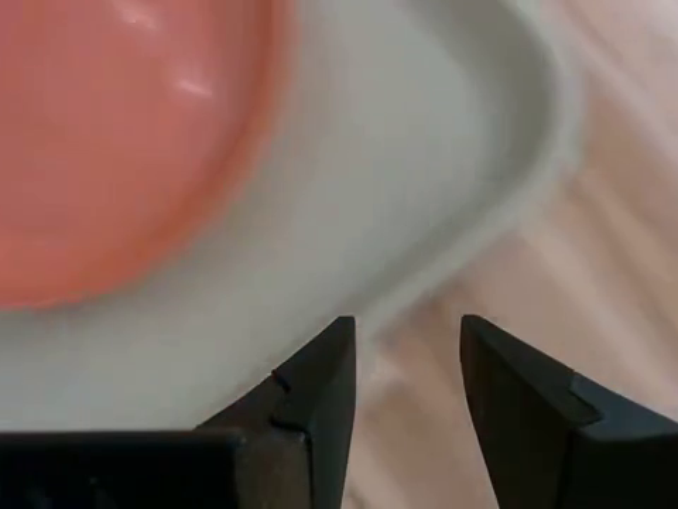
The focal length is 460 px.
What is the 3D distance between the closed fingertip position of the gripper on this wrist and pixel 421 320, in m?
0.11

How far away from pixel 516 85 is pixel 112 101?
0.21 metres

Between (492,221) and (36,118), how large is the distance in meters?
0.24

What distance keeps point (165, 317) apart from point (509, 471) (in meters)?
0.20

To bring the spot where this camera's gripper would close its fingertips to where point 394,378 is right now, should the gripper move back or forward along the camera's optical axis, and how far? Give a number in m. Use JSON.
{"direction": "forward", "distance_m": 0.106}

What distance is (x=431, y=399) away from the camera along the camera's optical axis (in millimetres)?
209

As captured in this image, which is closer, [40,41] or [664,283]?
[664,283]

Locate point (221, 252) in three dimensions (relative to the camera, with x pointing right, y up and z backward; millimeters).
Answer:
(-59, 1, -235)

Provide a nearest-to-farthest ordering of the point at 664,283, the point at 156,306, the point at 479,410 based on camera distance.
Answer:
the point at 479,410
the point at 664,283
the point at 156,306

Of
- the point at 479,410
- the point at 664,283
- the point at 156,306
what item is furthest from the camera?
the point at 156,306

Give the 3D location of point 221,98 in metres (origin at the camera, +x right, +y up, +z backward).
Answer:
(-0.061, 0.082, -0.243)

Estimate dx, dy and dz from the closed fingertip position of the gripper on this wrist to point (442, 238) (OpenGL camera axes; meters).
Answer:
(0.032, 0.026, -0.109)

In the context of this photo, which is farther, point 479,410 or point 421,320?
point 421,320

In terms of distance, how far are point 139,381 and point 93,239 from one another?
0.248ft

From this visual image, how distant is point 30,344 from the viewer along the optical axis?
0.811 ft

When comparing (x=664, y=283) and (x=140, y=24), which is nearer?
(x=664, y=283)

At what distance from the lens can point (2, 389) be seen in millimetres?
248

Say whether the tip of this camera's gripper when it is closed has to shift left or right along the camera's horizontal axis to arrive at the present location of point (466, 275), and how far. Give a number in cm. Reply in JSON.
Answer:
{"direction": "right", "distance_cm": 4.3}

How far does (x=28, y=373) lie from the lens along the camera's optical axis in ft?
0.81

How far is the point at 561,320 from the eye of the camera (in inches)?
8.04

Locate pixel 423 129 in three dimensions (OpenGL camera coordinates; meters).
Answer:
(0.042, 0.062, -0.225)

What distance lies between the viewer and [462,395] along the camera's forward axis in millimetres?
208

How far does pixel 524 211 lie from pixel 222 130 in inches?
6.19

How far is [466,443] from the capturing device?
0.672ft

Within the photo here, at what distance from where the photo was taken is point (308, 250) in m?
0.23

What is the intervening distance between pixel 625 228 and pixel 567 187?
0.03 metres

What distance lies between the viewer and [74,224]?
24.2 cm
